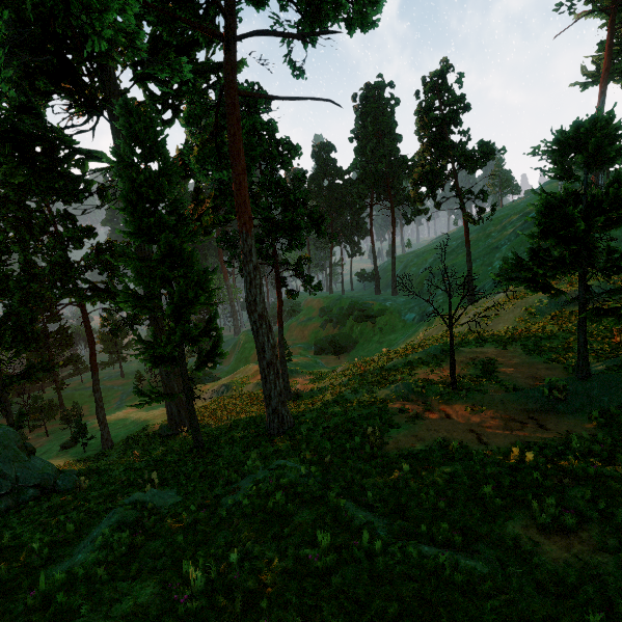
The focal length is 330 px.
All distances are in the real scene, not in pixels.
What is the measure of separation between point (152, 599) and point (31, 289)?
2885 centimetres

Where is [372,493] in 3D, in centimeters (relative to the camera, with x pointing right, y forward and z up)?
(156, 853, -466)

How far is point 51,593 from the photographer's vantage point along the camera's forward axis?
20.2ft

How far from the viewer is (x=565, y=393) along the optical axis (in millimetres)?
11607

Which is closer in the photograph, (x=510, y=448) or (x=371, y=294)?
(x=510, y=448)

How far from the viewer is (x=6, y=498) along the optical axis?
13.2m

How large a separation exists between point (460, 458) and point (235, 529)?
256 inches

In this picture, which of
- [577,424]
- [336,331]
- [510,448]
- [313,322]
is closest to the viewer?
[510,448]

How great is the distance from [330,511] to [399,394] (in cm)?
916

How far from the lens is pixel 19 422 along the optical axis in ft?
88.0

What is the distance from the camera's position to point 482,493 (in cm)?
764

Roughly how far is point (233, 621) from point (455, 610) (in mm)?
3125

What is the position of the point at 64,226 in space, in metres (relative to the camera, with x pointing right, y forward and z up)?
(-20.06, 26.92, 6.87)

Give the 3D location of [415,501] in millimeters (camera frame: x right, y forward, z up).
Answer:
(2563, 8177, -4641)

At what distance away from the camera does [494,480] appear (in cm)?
817

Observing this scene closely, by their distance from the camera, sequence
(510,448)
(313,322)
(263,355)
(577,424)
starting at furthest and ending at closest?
(313,322)
(263,355)
(577,424)
(510,448)

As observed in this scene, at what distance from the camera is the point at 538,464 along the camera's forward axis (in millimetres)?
8578

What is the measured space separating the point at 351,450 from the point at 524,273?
28.7ft

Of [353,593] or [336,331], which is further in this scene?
[336,331]

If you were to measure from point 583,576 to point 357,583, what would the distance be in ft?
11.9

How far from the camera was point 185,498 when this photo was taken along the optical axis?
10179 millimetres

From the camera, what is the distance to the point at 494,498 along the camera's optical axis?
7443 millimetres

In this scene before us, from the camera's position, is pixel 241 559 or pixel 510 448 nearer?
pixel 241 559
